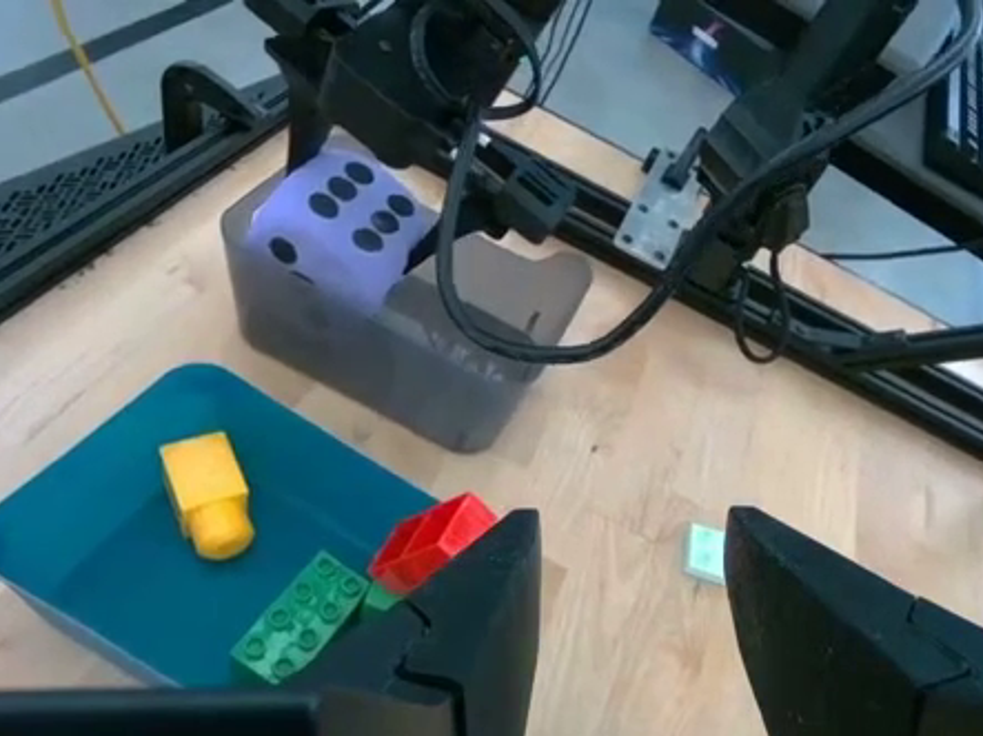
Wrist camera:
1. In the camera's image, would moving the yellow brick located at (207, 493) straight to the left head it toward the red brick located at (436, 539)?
no
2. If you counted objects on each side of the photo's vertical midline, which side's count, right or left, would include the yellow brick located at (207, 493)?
left
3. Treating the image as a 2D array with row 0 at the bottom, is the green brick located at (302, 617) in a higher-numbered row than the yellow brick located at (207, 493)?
no
